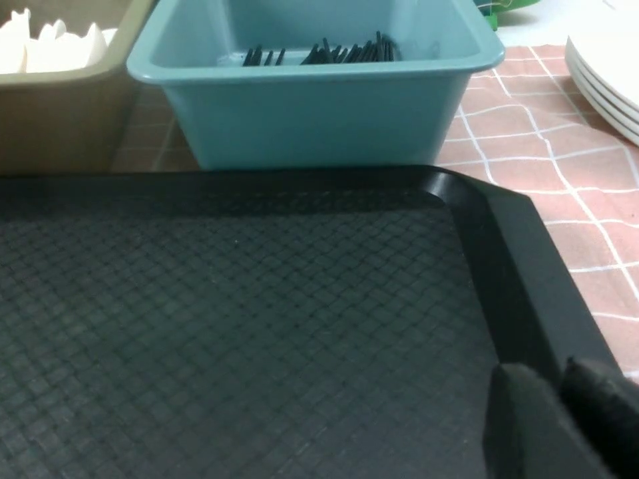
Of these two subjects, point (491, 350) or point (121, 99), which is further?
point (121, 99)

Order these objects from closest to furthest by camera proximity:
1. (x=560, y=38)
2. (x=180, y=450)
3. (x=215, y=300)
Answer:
(x=180, y=450) → (x=215, y=300) → (x=560, y=38)

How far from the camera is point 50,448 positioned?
0.901ft

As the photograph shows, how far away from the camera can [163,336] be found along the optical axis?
32.9cm

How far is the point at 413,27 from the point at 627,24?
0.627 feet

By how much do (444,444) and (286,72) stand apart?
0.229 metres

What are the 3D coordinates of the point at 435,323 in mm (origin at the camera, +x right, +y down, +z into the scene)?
(64, 47, 332)

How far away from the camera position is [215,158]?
1.424ft

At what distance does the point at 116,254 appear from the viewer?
0.386 meters

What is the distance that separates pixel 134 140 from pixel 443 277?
29.2cm

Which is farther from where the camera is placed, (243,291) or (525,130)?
(525,130)

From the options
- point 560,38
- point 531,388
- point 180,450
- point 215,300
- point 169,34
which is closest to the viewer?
point 531,388

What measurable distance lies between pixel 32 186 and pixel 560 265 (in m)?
0.349

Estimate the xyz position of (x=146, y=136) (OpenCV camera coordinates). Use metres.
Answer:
(-0.145, -0.086, 0.512)

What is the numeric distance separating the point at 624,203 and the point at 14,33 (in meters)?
0.542

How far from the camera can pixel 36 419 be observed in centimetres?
28.7

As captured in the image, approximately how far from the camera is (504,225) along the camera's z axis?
0.354 meters

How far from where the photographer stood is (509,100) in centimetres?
54.1

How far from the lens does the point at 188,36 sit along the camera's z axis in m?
0.513

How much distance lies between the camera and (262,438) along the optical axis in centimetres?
27.6

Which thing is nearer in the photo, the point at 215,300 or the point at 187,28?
the point at 215,300

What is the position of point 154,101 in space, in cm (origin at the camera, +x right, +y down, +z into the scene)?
(-15.2, -12.7, 56.2)

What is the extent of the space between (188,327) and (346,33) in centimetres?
42.5
